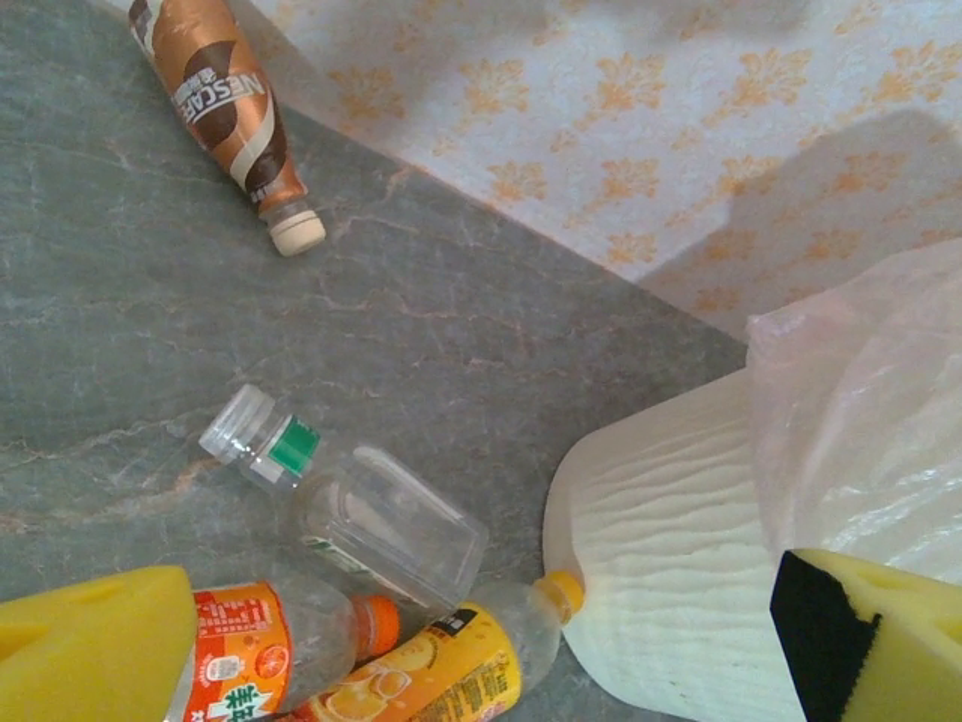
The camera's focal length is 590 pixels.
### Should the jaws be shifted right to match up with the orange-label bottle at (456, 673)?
no

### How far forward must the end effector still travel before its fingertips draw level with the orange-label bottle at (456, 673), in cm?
about 13.2 centimeters

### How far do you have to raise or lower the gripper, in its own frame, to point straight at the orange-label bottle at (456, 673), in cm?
down: 20.2 centimeters

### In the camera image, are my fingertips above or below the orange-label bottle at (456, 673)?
above

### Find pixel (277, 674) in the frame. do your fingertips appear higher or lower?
higher

